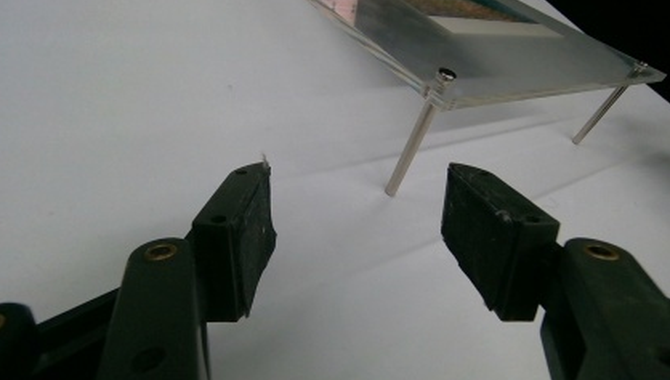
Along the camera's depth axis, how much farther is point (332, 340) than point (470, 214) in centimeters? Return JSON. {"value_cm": 4.2}
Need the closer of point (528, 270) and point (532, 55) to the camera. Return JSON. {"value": "point (528, 270)"}
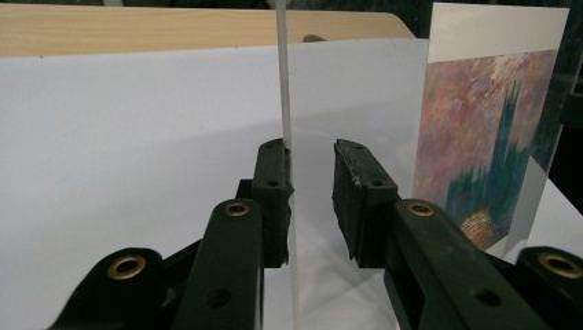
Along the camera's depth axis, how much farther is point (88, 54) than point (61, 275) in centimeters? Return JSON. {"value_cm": 11.1}
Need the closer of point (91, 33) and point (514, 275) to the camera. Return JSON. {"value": "point (514, 275)"}
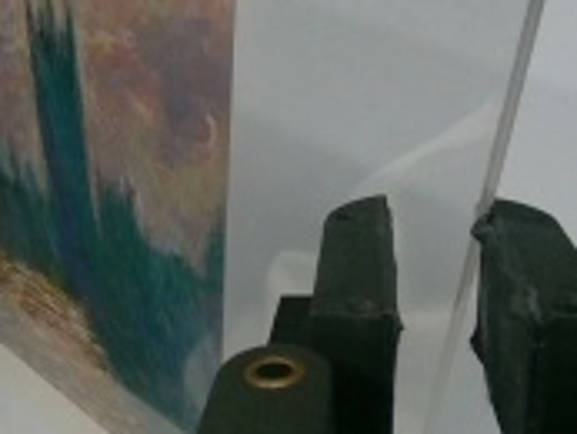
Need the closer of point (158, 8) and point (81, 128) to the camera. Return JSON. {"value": "point (158, 8)"}
